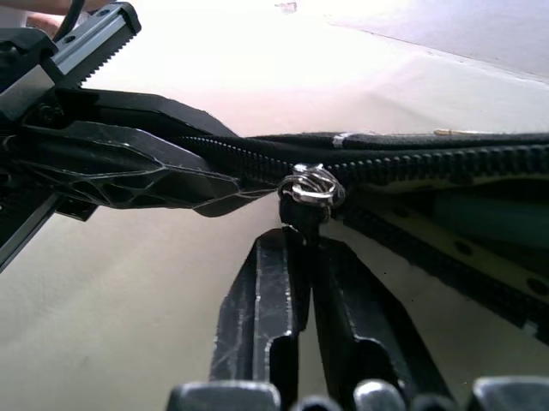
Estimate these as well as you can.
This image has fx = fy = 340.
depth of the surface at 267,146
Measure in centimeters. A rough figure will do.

I'd estimate 9cm.

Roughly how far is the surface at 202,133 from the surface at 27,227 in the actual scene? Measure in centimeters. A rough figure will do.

Roughly 6cm in a straight line.

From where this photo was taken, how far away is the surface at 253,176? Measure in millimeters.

Approximately 94mm.

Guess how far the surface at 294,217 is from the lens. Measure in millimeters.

It's 84mm away.

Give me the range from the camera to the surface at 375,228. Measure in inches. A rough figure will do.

The depth is 3in.

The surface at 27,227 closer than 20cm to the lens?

Yes

